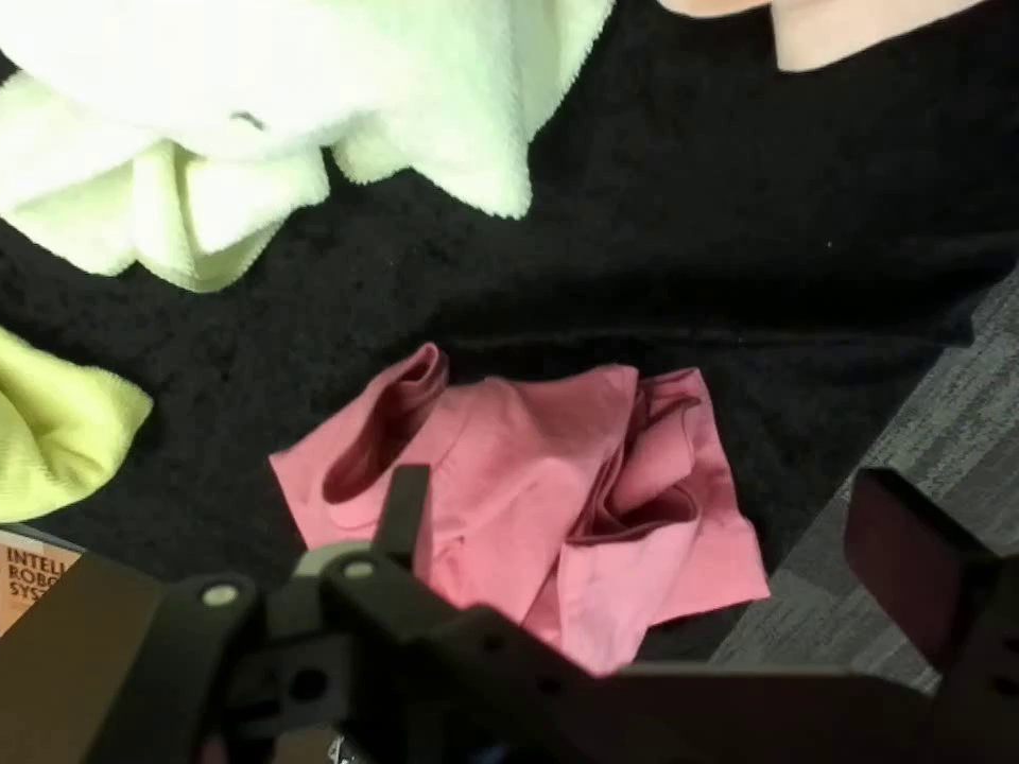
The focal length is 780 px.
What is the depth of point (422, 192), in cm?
28.9
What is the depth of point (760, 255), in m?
0.279
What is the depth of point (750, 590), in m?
0.334
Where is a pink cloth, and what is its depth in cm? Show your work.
Location: (593, 537)
Opposite edges: (282, 486), (752, 531)
Apparent span = √((752 − 282)² + (531 − 486)²) = 472 px
True span ≈ 18.9 cm
Depth = focal length × true span / apparent span = 780 × 18.9 / 472 = 31.2 cm
